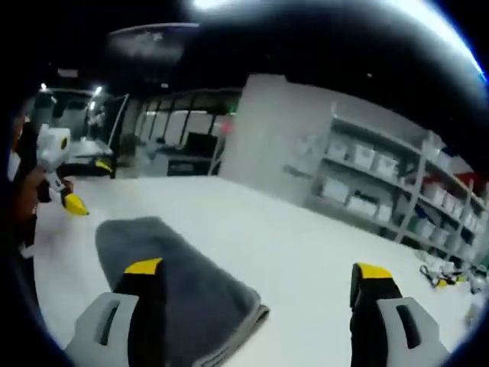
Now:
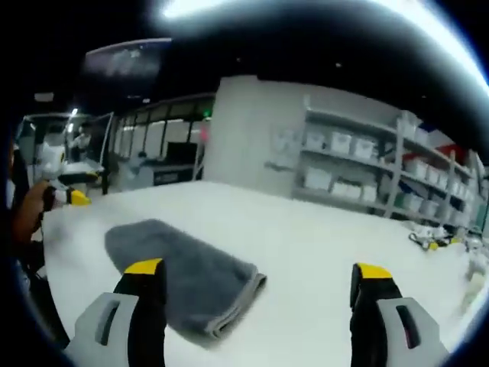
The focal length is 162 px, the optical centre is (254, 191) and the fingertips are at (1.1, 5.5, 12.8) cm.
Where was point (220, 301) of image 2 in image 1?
[214, 336]
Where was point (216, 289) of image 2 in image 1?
[212, 316]
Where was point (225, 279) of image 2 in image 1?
[224, 306]
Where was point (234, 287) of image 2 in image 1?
[232, 317]
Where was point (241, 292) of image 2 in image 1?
[238, 326]
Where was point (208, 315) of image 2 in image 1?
[197, 352]
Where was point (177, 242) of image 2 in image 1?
[176, 251]
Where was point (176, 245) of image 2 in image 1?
[175, 254]
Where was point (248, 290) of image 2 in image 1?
[247, 324]
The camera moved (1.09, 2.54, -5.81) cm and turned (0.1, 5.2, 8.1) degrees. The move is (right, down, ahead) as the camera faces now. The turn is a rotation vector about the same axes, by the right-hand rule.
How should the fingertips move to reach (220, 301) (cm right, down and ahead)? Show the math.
Match in image 1: (214, 336)
Lens distortion: too large to triangulate
Estimated depth ≈ 18.8 cm
Right of the camera ≈ -4.9 cm
Down from the camera ≈ 15.7 cm
Offset = (right, down, depth) − fingertips = (-4.9, 15.7, 18.8) − (1.1, 5.5, 12.8) = (-6.0, 10.2, 6.0) cm
Is that point where the fingertips would close? no
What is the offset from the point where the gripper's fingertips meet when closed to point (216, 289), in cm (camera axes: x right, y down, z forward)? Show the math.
Match in image 1: (212, 316)
Lens distortion: too large to triangulate
Estimated depth ≈ 21.2 cm
Right of the camera ≈ -5.9 cm
Down from the camera ≈ 15.2 cm
Offset = (right, down, depth) − fingertips = (-5.9, 15.2, 21.2) − (1.1, 5.5, 12.8) = (-7.0, 9.7, 8.4) cm
Is that point where the fingertips would close? no
